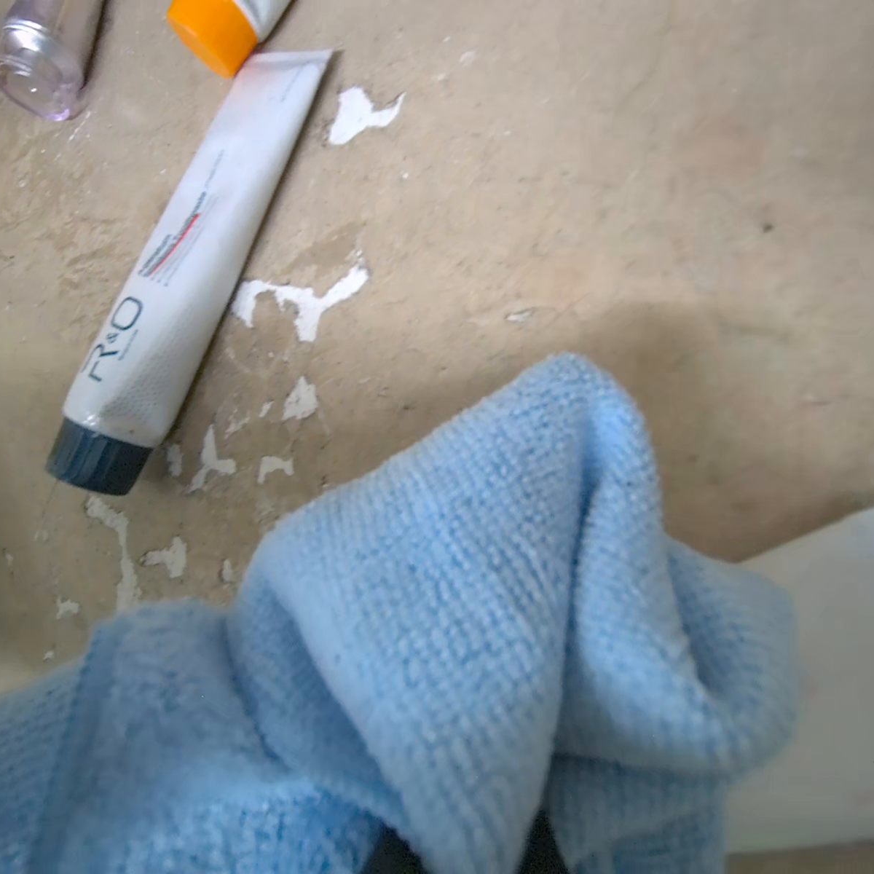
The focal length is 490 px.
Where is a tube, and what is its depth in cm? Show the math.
Location: (178, 270)
Edge pixels: (80, 486), (297, 52)
Span in pixels = √((297 - 80)² + (486 - 52)²) = 485 px
Physical span ≈ 16.9 cm
Distance = focal length × physical span / span in pixels = 490 × 16.9 / 485 = 17.1 cm
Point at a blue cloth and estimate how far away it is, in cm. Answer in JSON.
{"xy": [444, 643], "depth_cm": 6.8}
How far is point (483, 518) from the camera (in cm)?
7.3
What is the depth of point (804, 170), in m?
0.112
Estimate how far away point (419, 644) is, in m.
0.068
